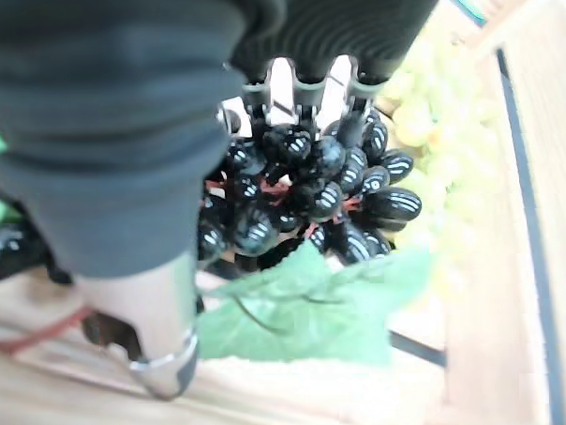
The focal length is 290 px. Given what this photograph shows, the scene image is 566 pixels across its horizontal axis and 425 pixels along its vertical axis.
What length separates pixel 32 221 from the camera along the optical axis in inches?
4.51

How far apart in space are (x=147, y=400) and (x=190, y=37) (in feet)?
0.542

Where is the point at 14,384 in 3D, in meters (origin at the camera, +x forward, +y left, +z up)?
(0.125, 0.123, -0.079)

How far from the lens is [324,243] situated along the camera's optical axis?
142 millimetres

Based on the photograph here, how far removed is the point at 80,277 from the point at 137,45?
0.145 feet

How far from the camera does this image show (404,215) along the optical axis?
14.4 centimetres

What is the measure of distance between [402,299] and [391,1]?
3.46 inches

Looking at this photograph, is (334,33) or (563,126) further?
(563,126)

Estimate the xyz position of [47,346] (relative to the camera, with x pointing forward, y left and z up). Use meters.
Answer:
(0.134, 0.113, -0.064)

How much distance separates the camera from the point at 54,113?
1.64 inches

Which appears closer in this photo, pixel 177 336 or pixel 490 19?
pixel 177 336

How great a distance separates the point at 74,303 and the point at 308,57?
155 millimetres

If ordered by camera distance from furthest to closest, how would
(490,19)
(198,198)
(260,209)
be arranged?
(490,19) > (260,209) > (198,198)

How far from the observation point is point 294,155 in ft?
0.449

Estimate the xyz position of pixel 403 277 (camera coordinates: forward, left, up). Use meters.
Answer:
(0.107, -0.043, -0.023)

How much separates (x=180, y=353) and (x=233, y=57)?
8.5cm

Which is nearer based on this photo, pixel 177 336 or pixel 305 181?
pixel 177 336

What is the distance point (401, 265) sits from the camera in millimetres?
108

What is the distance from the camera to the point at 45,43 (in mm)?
38

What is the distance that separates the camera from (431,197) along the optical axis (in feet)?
0.753

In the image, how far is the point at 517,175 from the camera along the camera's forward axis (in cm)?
26.8

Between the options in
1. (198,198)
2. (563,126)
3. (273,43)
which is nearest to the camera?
(198,198)
